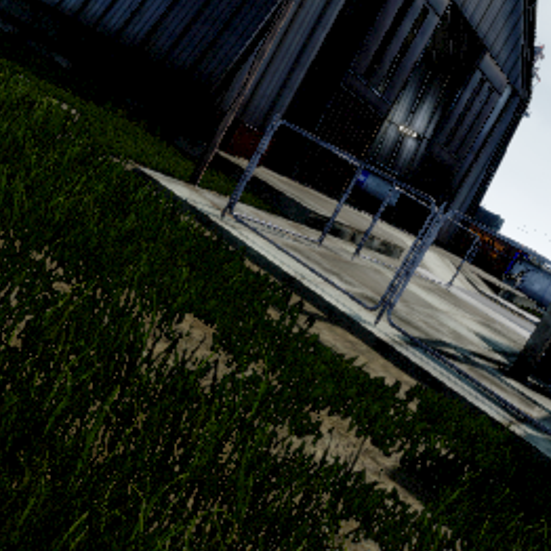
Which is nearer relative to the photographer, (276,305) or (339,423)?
(339,423)

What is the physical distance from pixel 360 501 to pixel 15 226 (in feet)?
12.7

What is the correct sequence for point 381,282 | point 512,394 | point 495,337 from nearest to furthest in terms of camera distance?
point 512,394 → point 381,282 → point 495,337

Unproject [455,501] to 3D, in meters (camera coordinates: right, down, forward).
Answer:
(1.40, 1.75, 5.40)

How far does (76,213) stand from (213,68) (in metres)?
16.1

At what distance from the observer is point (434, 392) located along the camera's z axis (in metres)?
8.58

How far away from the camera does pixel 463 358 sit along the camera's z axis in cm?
1214

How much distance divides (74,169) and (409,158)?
40166mm

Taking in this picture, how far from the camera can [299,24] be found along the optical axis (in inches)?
933

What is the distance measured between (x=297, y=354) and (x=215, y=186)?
1070 cm

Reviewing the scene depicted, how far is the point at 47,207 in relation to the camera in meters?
6.41

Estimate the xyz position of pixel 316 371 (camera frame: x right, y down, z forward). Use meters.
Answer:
(0.42, 0.96, 6.95)

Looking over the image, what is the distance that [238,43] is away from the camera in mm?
22165

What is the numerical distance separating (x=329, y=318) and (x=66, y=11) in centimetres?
2217

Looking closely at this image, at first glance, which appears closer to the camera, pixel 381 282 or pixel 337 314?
pixel 337 314

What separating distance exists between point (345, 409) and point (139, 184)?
5591 mm

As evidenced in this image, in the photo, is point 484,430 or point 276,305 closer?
point 484,430

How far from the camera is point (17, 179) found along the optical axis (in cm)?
688

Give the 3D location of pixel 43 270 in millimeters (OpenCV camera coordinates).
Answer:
(-2008, -52, 5837)

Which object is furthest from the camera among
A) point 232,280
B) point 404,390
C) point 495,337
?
point 495,337

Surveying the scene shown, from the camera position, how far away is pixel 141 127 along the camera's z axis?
20537 millimetres

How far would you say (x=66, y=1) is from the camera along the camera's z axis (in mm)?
27051

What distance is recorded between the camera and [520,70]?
38972mm
